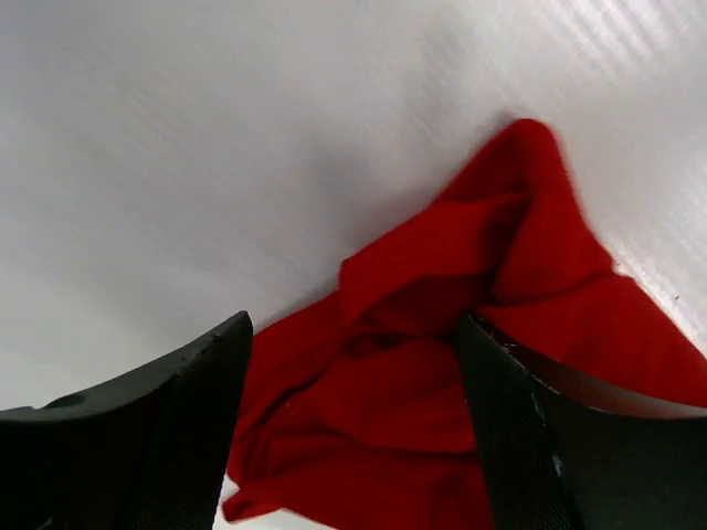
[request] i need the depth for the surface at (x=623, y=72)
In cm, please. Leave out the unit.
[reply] 13.4
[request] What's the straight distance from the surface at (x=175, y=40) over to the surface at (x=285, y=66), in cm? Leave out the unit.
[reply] 3.3
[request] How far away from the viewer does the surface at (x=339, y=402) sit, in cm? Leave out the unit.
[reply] 17.3
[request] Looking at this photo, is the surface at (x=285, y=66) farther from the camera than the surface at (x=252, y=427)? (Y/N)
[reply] N
